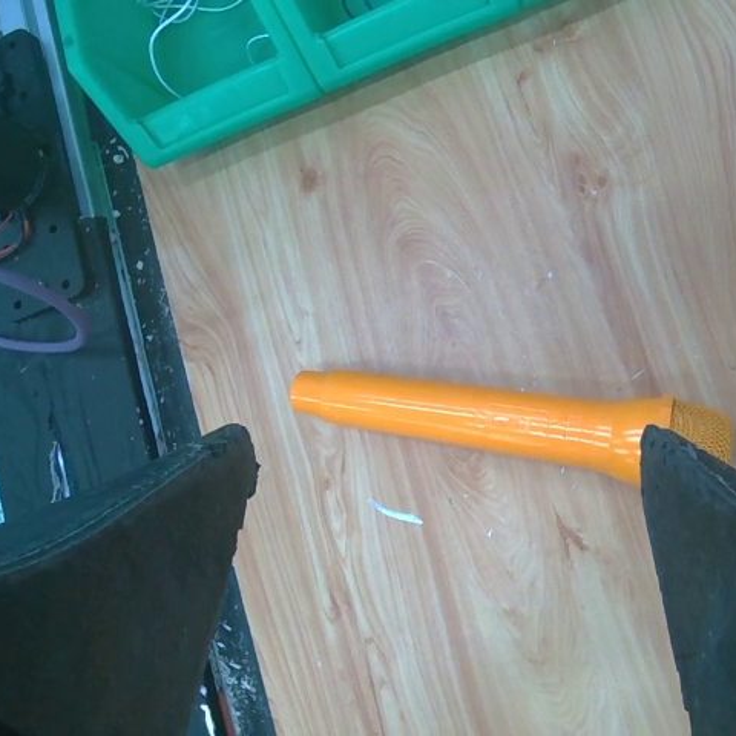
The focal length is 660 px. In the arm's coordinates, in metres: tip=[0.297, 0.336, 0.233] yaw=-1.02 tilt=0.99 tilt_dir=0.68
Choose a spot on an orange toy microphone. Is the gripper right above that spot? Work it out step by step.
Orange toy microphone: pixel (560, 430)
Spot straight below the gripper: (529, 435)
Error right in the image: about 0.016 m
Error up in the image: about 0.003 m
Image right, in the arm's axes = (cos(yaw), sin(yaw)) = (cos(-1.02), sin(-1.02)) = (0.523, -0.852)
Image up, in the arm's axes = (-sin(yaw), cos(yaw)) = (0.852, 0.523)
Move = error right * image right + error up * image up = 0.016 * (0.523, -0.852) + 0.003 * (0.852, 0.523) = (0.011, -0.012) m
Goal = tip + move = (0.297, 0.336) + (0.011, -0.012) = (0.308, 0.324) m
Length of the move = sqrt(0.011^2 + (-0.012)^2) = 0.016 m
Lined up (within 0.02 m)? 0.016 < 0.02, so yes
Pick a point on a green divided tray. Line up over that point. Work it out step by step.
Green divided tray: pixel (361, 31)
Spot straight below the gripper: (529, 435)
Error right in the image: about -0.088 m
Error up in the image: about 0.218 m
Image right, in the arm's axes = (cos(yaw), sin(yaw)) = (cos(-1.02), sin(-1.02)) = (0.523, -0.852)
Image up, in the arm's axes = (-sin(yaw), cos(yaw)) = (0.852, 0.523)
Move = error right * image right + error up * image up = -0.088 * (0.523, -0.852) + 0.218 * (0.852, 0.523) = (0.140, 0.189) m
Goal = tip + move = (0.297, 0.336) + (0.140, 0.189) = (0.437, 0.525) m
Length of the move = sqrt(0.140^2 + 0.189^2) = 0.235 m
Lined up before the move (within 0.02 m)? 0.235 >= 0.02, so no
